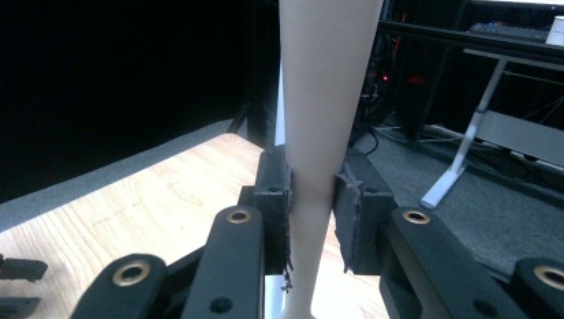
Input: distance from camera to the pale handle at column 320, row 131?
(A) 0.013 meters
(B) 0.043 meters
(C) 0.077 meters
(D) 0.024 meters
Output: (C)
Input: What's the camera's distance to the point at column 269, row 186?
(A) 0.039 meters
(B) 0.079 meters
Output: (B)
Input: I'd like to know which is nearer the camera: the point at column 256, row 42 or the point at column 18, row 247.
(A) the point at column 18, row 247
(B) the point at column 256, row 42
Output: (A)
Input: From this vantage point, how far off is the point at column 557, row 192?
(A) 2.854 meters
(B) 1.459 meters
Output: (B)
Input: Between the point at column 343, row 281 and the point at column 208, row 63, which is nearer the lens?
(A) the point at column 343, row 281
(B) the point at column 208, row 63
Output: (A)
